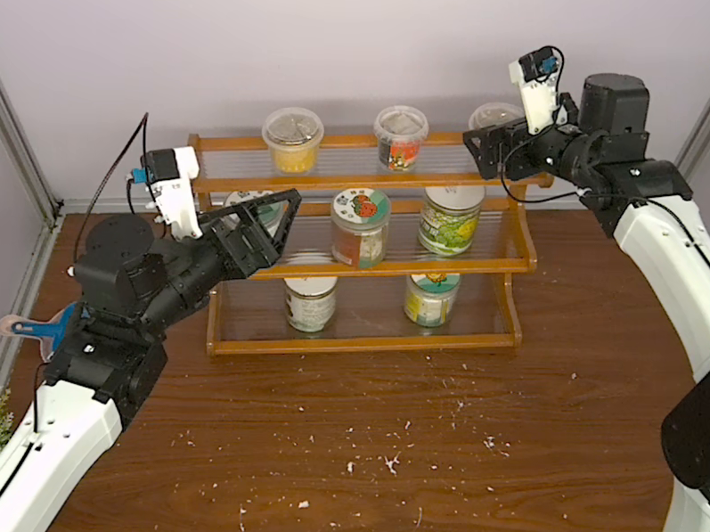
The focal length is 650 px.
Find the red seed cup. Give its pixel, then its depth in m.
(400, 129), 0.841 m
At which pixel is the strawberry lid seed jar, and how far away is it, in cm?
(361, 215), 88.8 cm
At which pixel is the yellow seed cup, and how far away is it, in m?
(292, 134), 0.837 m
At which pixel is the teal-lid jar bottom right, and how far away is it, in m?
(429, 300), 0.997 m
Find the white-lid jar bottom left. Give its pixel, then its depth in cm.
(310, 299), 96.8 cm
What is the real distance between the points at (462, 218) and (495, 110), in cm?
15.0
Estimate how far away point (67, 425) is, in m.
0.50
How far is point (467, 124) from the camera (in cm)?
85.7
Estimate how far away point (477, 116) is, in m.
0.85
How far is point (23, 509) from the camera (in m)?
0.45
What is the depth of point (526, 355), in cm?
103.2
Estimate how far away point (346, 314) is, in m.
1.07
